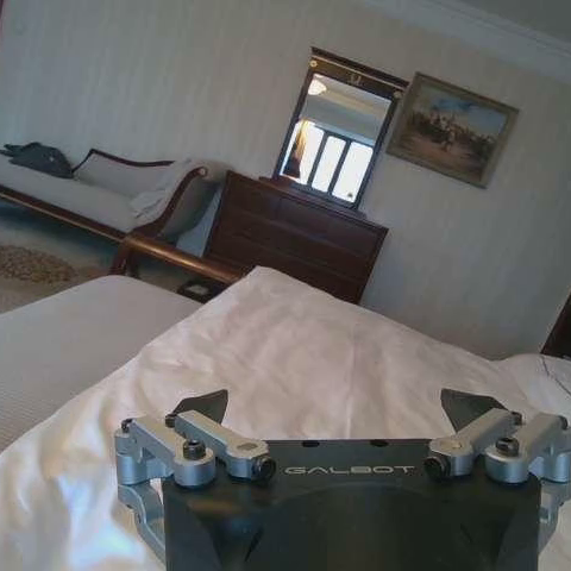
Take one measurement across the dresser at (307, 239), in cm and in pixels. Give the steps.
True span: about 113.4 cm
Edges: (217, 213), (375, 260)
Span in pixels = sqrt((375 - 217)^2 + (260 - 213)^2) = 165 px
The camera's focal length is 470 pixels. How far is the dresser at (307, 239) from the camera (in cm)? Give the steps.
Depth = focal length * true span / span in pixels = 470 * 113.4 / 165 = 323.0 cm
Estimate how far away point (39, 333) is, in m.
1.134
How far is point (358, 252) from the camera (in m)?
3.222
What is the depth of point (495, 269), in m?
3.634
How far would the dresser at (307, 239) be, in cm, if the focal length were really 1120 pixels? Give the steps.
Depth = focal length * true span / span in pixels = 1120 * 113.4 / 165 = 769.7 cm
